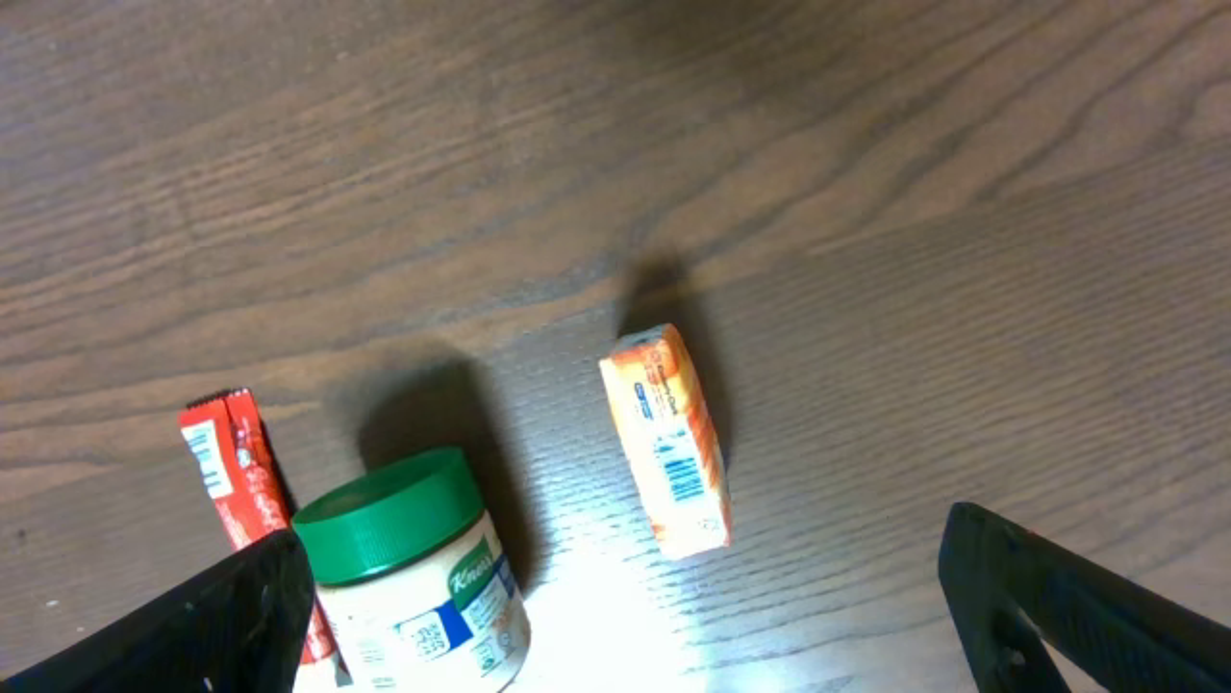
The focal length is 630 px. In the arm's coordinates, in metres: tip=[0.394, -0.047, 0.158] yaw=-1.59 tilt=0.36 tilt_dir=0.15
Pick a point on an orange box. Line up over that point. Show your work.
Orange box: at (651, 384)
Going straight down, the gripper lands at: (632, 423)
Offset right in the picture ≈ 0.006 m
Offset up in the picture ≈ 0.013 m
Picture right, in the arm's axes = (cos(yaw), sin(yaw)) = (cos(-1.59), sin(-1.59)) = (-0.019, -1.000)
Picture up, in the arm's axes = (-sin(yaw), cos(yaw)) = (1.000, -0.019)
Move = offset right × picture right + offset up × picture up = 0.006 × (-0.019, -1.000) + 0.013 × (1.000, -0.019) = (0.013, -0.006) m
Goal = tip + move = (0.394, -0.047) + (0.013, -0.006) = (0.407, -0.053) m
Length of the move = √(0.013² + (-0.006)²) = 0.014 m
Lined up already (within 0.02 m)? 0.014 < 0.02, so yes
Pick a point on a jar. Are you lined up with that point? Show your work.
Jar: at (416, 588)
Going straight down, the gripper lands at: (632, 423)
Offset right in the picture ≈ -0.072 m
Offset up in the picture ≈ -0.055 m
Picture right, in the arm's axes = (cos(yaw), sin(yaw)) = (cos(-1.59), sin(-1.59)) = (-0.019, -1.000)
Picture up, in the arm's axes = (-sin(yaw), cos(yaw)) = (1.000, -0.019)
Move = offset right × picture right + offset up × picture up = -0.072 × (-0.019, -1.000) + (-0.055) × (1.000, -0.019) = (-0.054, 0.073) m
Goal = tip + move = (0.394, -0.047) + (-0.054, 0.073) = (0.340, 0.026) m
Length of the move = √((-0.054)² + 0.073²) = 0.091 m
Lined up (within 0.02 m)? 0.091 ≥ 0.02, so no
